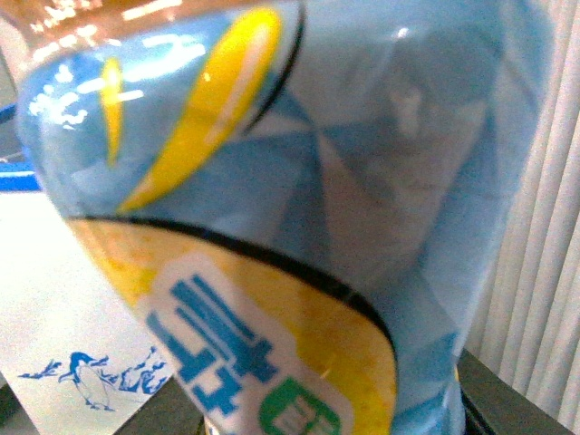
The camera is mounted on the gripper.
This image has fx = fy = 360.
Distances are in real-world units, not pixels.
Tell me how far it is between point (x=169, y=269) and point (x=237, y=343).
17 millimeters.
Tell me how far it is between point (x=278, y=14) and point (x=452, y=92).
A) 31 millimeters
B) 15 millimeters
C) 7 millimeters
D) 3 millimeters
A
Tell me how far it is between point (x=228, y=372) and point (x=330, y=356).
18 millimeters.
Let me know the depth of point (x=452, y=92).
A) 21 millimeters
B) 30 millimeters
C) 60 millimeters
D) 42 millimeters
C
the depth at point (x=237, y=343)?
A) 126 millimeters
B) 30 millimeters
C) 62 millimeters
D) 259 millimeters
C
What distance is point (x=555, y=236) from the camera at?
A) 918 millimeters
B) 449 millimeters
B
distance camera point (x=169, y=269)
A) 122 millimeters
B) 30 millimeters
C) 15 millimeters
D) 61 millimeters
D
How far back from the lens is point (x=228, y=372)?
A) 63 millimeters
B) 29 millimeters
A
